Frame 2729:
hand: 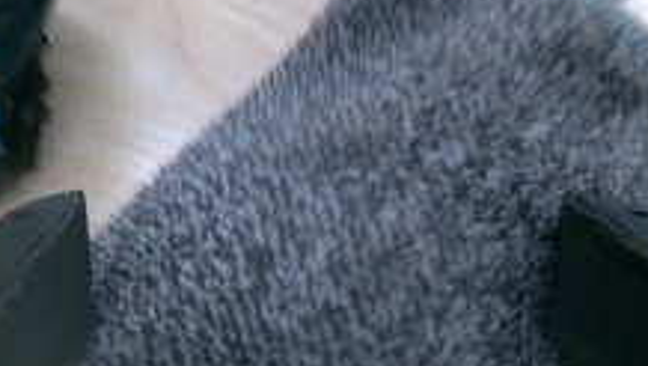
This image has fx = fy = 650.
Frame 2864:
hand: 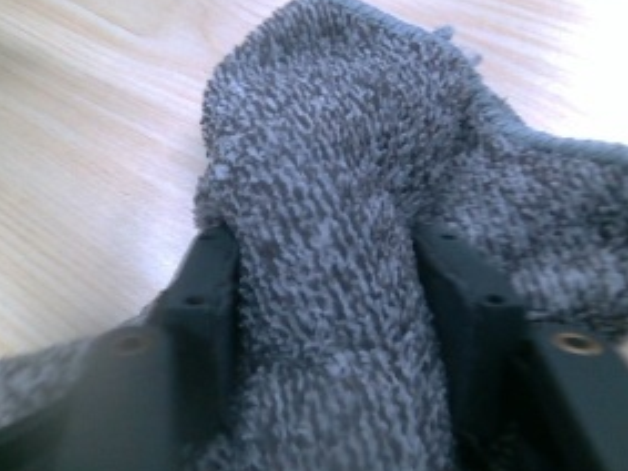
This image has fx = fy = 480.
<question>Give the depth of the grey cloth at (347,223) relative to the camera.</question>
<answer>3.4 inches</answer>
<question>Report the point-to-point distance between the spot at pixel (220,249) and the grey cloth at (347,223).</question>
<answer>0.9 inches</answer>
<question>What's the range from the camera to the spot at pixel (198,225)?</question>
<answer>4.3 inches</answer>
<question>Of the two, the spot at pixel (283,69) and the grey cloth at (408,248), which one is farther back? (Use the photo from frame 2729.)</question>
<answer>the spot at pixel (283,69)</answer>
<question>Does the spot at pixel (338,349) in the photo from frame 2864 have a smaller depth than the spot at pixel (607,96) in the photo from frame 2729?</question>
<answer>yes</answer>
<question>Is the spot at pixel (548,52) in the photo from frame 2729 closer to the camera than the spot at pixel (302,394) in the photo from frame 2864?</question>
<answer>no</answer>
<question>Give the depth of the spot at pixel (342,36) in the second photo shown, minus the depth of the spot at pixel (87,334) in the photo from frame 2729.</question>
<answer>0.9 inches</answer>
